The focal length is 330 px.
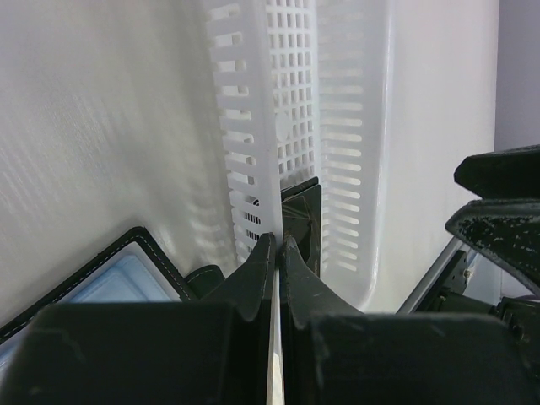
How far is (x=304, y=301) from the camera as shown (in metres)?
0.08

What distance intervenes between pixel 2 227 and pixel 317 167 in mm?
162

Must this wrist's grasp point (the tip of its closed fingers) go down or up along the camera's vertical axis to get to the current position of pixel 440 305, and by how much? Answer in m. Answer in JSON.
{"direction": "down", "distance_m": 0.108}

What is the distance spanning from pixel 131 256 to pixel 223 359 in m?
0.13

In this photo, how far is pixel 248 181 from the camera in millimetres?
154

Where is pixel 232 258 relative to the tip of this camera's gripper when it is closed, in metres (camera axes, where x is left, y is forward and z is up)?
(0.026, 0.045, -0.013)

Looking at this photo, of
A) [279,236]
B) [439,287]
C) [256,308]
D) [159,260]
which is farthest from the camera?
[439,287]

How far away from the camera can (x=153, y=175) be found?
0.15 meters

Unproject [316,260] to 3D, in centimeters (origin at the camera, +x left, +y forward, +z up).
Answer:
(-2.7, 21.1, -3.7)

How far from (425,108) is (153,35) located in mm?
282

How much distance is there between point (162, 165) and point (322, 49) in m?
0.12

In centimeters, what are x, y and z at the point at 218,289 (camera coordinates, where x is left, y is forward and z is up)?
(1.5, 8.7, -2.3)

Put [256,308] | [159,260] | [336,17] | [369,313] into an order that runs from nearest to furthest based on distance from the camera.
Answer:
[369,313], [256,308], [159,260], [336,17]

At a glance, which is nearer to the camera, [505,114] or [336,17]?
[336,17]

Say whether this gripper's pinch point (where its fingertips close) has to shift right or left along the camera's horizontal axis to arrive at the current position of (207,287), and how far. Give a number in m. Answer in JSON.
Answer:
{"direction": "left", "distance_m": 0.037}

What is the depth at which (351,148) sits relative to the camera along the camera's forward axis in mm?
206

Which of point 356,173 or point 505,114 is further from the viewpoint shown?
point 505,114

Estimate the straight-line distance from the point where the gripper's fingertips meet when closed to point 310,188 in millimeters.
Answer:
57

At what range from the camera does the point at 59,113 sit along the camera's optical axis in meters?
0.12

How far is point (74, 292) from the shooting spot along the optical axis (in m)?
0.13

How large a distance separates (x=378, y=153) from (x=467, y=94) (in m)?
0.29

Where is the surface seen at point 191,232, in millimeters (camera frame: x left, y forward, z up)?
(43, 172, -15)

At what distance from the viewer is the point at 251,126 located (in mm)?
139

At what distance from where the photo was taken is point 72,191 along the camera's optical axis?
132mm

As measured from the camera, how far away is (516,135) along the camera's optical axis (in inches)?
20.96

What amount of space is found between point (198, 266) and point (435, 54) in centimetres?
31.4
